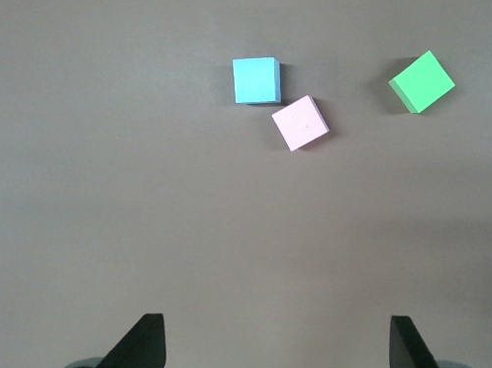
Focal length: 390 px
To get the tool pointing straight at the pink block at (301,124), which way do I go and by how much (mm)? Answer: 10 millimetres to the right; 127 millimetres up
What's the range from the camera to the pink block at (301,124) (mm)? Answer: about 555 millimetres
